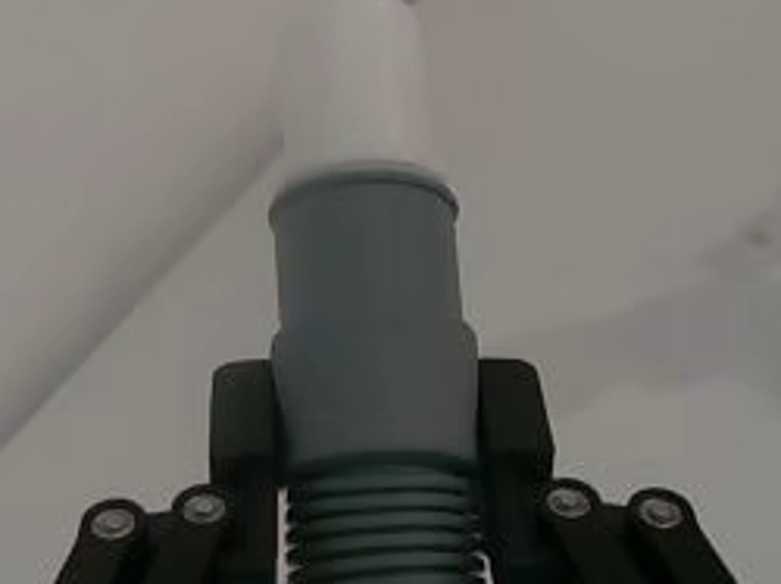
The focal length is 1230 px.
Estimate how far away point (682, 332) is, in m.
0.350
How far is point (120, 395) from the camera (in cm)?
36.8
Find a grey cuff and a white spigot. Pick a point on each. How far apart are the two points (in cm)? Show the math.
Grey cuff: at (367, 295), depth: about 14.8 cm
White spigot: at (354, 92), depth: about 15.6 cm
Offset across the image: about 2.6 cm
Depth offset = 15.6 - 14.8 = 0.8 cm
Distance = sqrt(offset across the image^2 + depth offset^2) = sqrt(2.6^2 + 0.8^2) = 2.7 cm
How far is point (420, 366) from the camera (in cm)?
14.5
